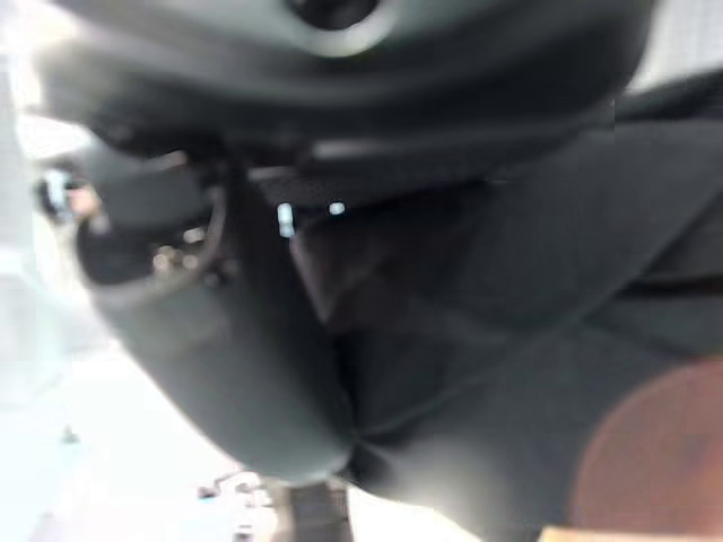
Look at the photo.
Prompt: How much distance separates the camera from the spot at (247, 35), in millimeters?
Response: 52 mm

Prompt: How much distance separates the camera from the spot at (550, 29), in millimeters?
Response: 59 mm

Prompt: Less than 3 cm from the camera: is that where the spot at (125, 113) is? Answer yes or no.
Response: no

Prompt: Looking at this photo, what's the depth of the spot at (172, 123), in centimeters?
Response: 6.2 cm

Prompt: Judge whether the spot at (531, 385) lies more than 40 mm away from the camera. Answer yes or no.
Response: yes

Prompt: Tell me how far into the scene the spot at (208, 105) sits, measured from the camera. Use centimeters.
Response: 6.1 cm

